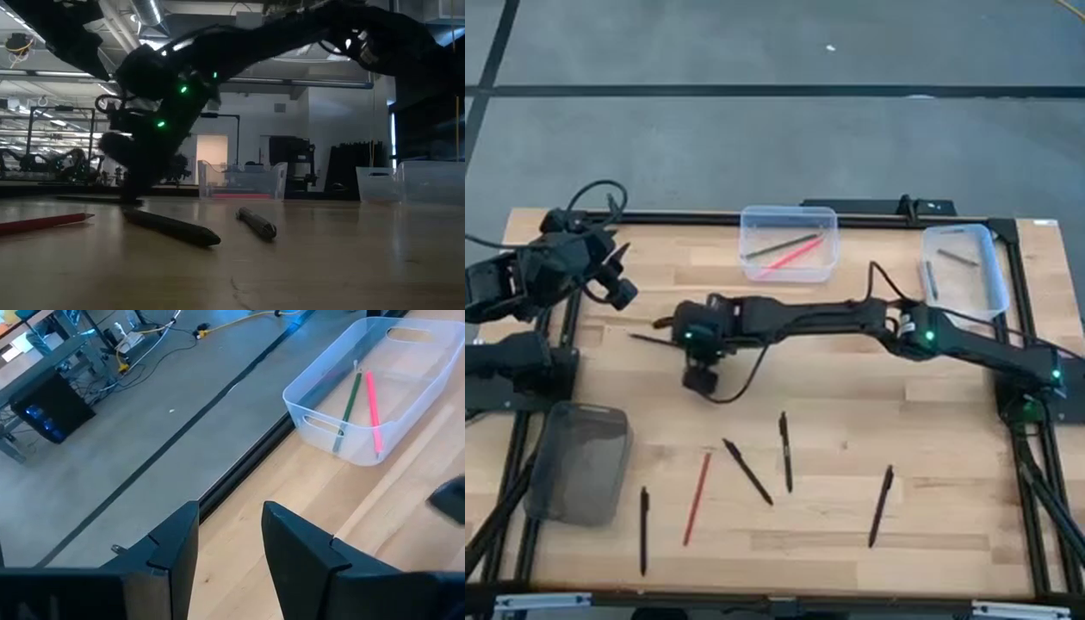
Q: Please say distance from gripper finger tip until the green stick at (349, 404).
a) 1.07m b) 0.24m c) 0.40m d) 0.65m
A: c
